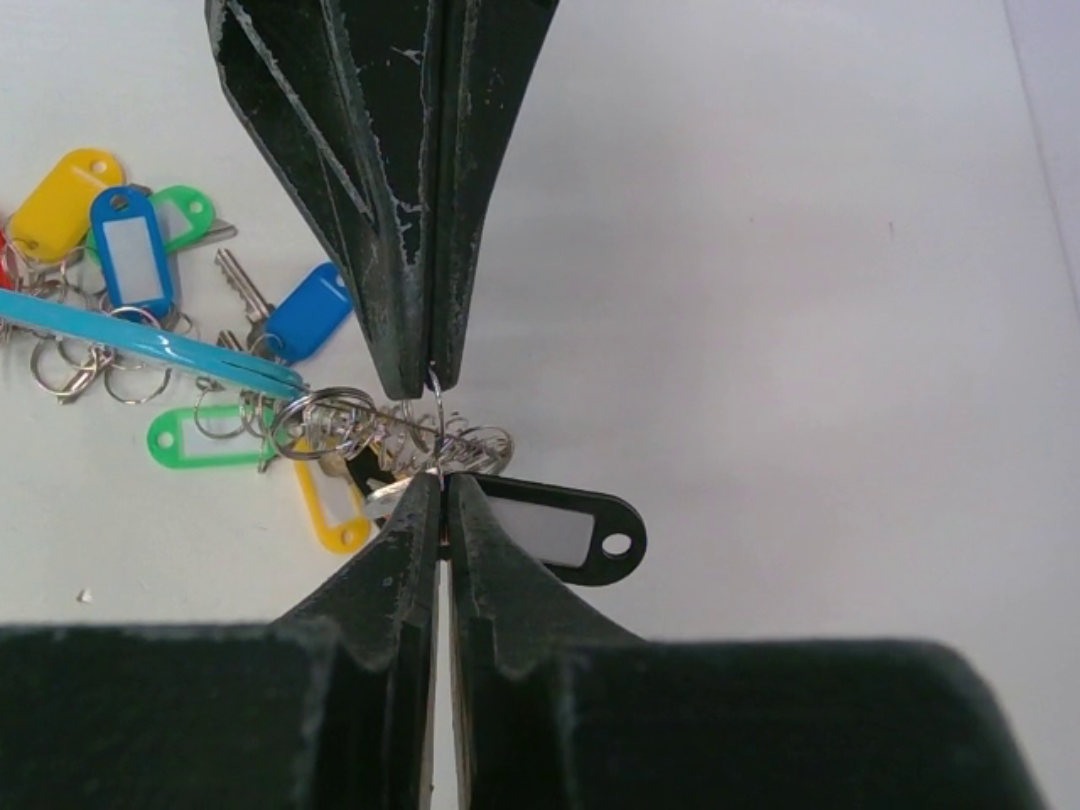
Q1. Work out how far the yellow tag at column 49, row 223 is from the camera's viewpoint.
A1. 25.7 cm

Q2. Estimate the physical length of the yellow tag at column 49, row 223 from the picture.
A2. 4.9 cm

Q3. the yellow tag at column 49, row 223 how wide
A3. 2.2 cm

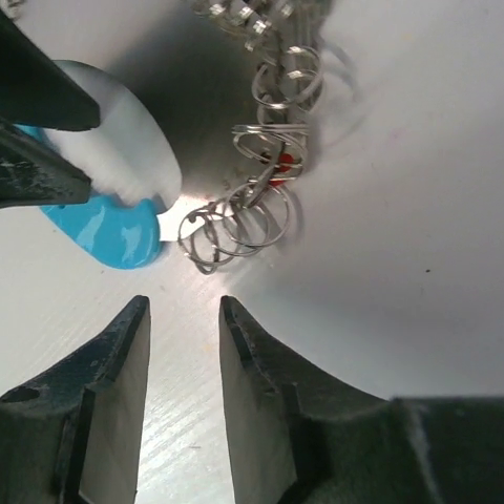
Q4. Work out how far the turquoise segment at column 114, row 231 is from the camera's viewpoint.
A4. 19.2 cm

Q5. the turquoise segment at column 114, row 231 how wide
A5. 2.8 cm

